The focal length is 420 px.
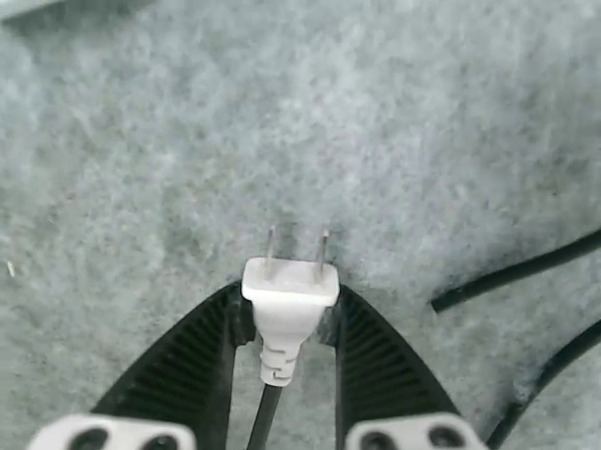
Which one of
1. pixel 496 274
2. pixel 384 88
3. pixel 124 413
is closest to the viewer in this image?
pixel 124 413

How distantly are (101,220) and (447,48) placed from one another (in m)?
0.09

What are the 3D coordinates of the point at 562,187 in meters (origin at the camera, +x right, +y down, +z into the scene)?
(0.066, -0.010, 0.110)

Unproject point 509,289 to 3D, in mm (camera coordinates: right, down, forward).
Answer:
(58, 19, 124)

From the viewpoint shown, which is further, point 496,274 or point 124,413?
point 496,274

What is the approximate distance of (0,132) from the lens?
3.82 inches

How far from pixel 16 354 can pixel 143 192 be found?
2.69 inches

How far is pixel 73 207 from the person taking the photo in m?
0.11

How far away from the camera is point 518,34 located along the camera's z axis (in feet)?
0.30

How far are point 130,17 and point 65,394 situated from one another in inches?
4.47

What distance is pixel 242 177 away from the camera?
0.10m

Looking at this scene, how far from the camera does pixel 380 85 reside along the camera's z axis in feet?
0.32

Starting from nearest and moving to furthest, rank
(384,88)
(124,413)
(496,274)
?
(124,413), (384,88), (496,274)

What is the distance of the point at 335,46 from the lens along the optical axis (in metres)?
0.09

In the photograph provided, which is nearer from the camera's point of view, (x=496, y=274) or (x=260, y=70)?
(x=260, y=70)

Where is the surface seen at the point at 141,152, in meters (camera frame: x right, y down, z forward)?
(-0.040, -0.017, 0.101)

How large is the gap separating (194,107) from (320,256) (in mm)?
48

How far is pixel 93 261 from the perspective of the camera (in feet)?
0.37

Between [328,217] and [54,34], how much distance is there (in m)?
0.07

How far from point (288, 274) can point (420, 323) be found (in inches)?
1.81

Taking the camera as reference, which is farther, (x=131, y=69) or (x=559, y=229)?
(x=559, y=229)

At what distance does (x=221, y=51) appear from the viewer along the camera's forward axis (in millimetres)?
91

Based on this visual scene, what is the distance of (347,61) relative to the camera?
9.4 centimetres
